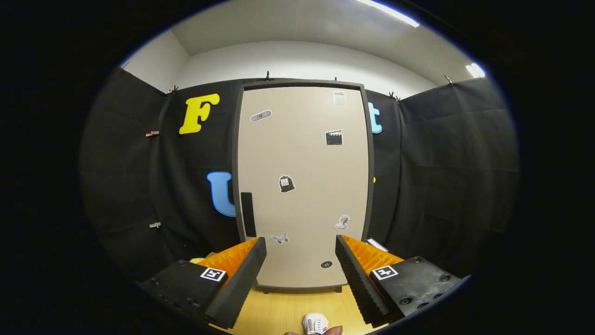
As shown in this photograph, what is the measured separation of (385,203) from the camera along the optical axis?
104.8 cm

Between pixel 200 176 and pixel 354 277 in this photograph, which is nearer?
pixel 354 277

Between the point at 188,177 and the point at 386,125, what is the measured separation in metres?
1.52

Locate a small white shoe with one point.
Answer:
(314, 323)

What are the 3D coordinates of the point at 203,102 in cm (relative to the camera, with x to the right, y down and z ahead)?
(-70.3, -59.1, 81.6)

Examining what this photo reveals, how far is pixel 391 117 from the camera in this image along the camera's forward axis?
103.4cm

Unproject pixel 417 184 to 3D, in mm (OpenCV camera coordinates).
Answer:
(849, 91, 875)

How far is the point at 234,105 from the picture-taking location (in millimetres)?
856

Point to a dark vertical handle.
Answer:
[247, 214]

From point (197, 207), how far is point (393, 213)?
4.834 ft

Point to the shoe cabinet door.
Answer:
[302,186]

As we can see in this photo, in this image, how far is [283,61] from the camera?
986 millimetres

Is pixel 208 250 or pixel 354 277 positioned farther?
pixel 208 250

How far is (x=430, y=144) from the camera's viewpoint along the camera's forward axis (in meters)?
0.75

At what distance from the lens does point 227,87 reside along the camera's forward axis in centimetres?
84.6

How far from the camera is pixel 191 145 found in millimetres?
815

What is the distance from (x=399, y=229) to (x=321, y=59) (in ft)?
6.08

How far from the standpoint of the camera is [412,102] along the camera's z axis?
84.0 centimetres

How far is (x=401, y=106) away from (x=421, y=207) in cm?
94.0
